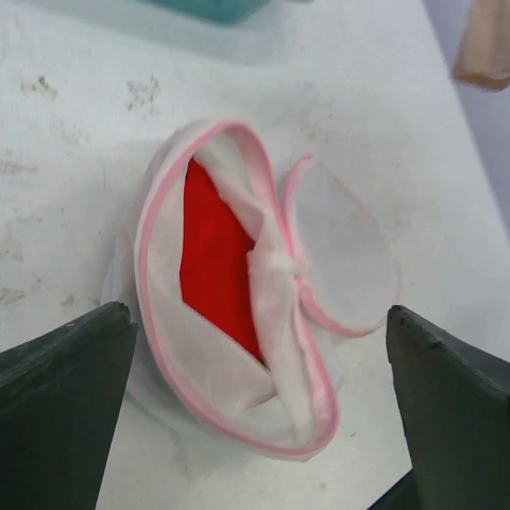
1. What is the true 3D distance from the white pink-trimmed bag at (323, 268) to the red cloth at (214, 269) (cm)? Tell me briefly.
I'd say 15.3cm.
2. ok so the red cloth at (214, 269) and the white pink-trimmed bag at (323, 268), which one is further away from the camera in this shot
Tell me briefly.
The white pink-trimmed bag, I'd say.
